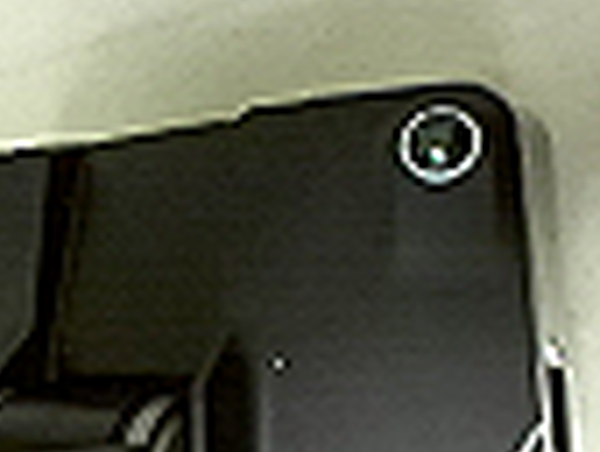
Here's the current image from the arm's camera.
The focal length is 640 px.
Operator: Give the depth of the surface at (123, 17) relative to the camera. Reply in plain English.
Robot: From the lens, the surface at (123, 17) is about 91.7 cm away.
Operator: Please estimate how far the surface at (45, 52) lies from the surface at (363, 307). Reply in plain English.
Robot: The surface at (363, 307) lies at a distance from the surface at (45, 52) of about 72.6 cm.
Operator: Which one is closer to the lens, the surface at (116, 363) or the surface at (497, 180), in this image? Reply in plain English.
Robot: Of the two, the surface at (116, 363) and the surface at (497, 180), the one nearest the camera is the surface at (497, 180).
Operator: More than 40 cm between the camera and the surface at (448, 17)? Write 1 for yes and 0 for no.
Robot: 1
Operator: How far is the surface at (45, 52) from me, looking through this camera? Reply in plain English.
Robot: From the viewpoint of this photo, the surface at (45, 52) is 95.2 cm away.
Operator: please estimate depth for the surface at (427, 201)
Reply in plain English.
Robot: From the viewpoint of this photo, the surface at (427, 201) is 47.4 cm away.
